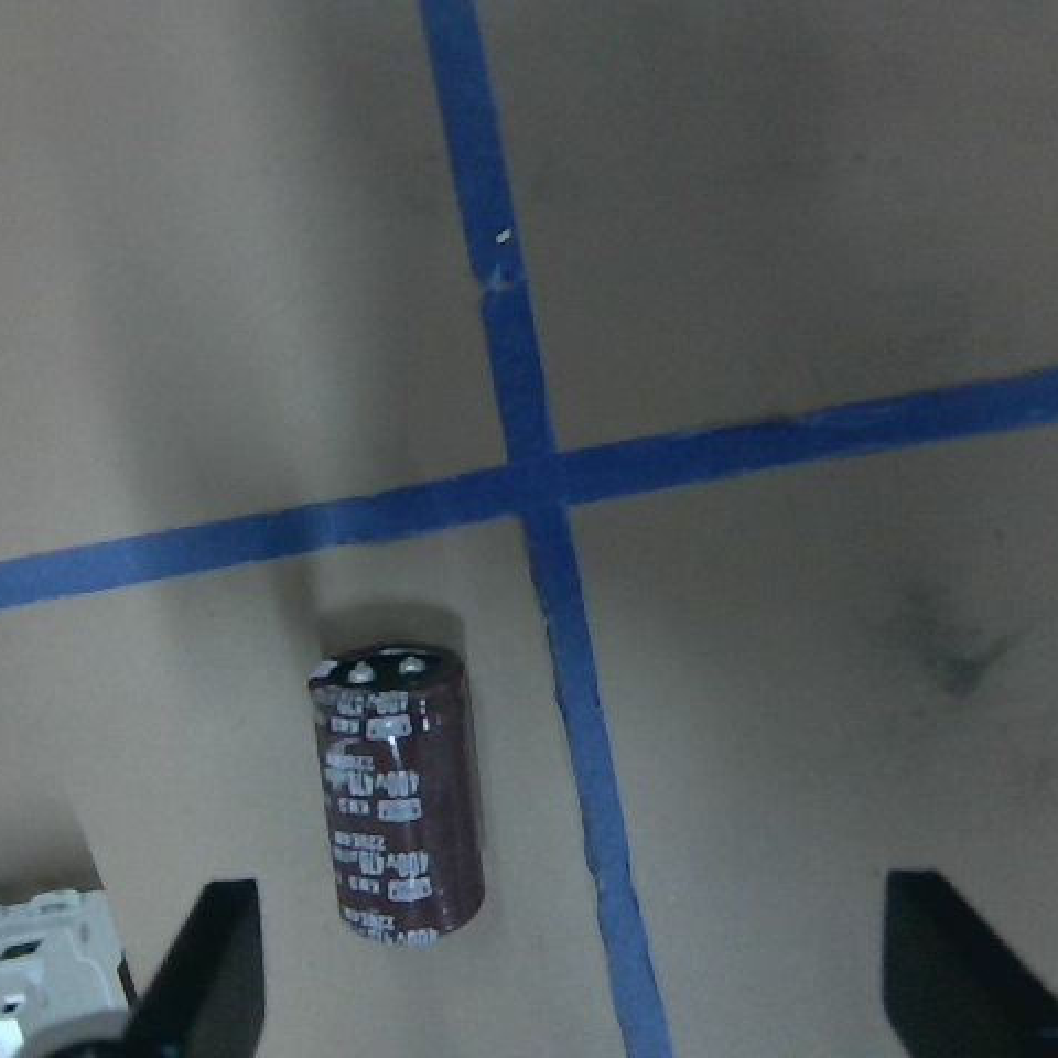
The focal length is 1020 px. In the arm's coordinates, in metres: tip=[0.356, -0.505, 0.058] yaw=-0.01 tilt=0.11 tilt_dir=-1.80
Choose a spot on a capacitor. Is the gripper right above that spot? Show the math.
Capacitor: at (397, 790)
Where the gripper would land: (549, 748)
Offset right in the picture ≈ -0.029 m
Offset up in the picture ≈ 0.004 m
Picture right, in the arm's axes = (cos(yaw), sin(yaw)) = (cos(-0.01), sin(-0.01)) = (1.000, -0.010)
Picture up, in the arm's axes = (-sin(yaw), cos(yaw)) = (0.010, 1.000)
Move = offset right × picture right + offset up × picture up = -0.029 × (1.000, -0.010) + 0.004 × (0.010, 1.000) = (-0.029, 0.004) m
Target = tip + move = (0.356, -0.505) + (-0.029, 0.004) = (0.327, -0.501) m
Length of the move = √((-0.029)² + 0.004²) = 0.029 m
Lined up (within 0.02 m)? 0.029 ≥ 0.02, so no
